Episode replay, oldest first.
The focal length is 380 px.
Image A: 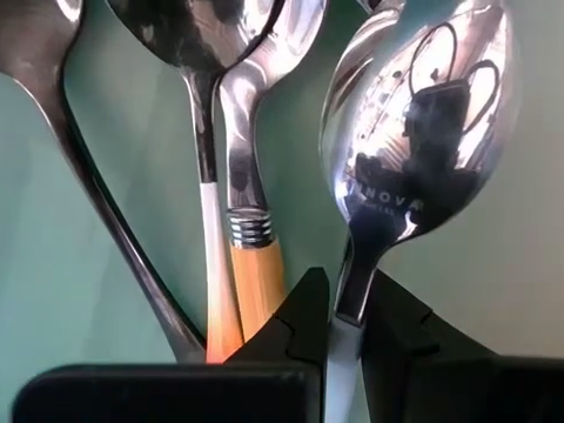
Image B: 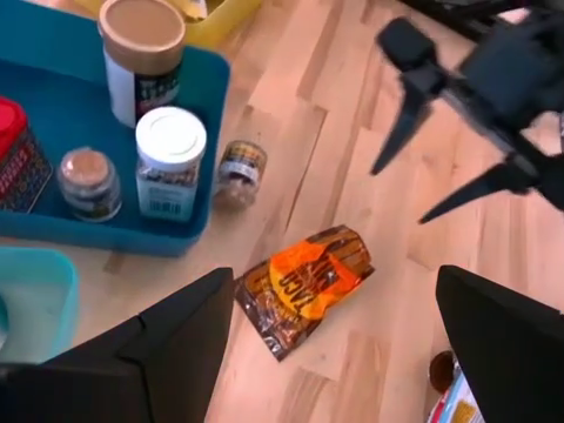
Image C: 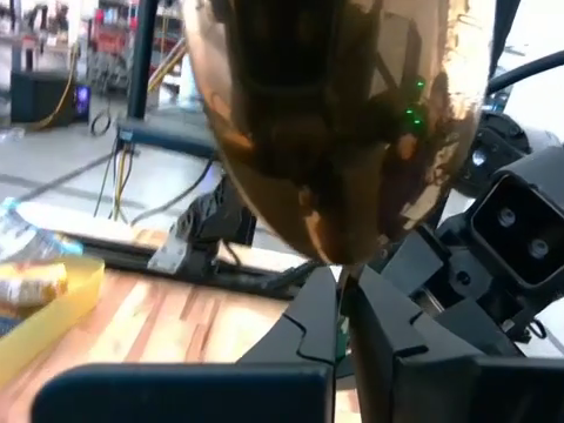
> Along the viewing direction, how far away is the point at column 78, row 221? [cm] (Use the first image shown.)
~10.7 centimeters
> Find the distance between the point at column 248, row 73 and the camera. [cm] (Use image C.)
~6.4 centimeters
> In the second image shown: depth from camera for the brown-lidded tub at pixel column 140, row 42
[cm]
~27.7 centimeters
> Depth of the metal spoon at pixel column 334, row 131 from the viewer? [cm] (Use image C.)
~6.6 centimeters
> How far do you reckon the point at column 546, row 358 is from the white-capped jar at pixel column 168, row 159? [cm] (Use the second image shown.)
~22.9 centimeters
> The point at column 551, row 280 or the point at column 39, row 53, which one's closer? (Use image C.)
The point at column 551, row 280
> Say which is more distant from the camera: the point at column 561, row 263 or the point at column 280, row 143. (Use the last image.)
The point at column 561, row 263
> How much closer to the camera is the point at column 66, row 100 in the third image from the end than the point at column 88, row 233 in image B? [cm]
18.6 centimeters
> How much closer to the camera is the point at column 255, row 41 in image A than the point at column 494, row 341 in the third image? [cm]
6.7 centimeters
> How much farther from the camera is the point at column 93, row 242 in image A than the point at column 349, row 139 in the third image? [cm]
4.5 centimeters
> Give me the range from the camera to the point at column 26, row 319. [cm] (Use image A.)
~12.6 centimeters
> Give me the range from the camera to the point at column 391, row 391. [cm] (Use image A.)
~6.3 centimeters
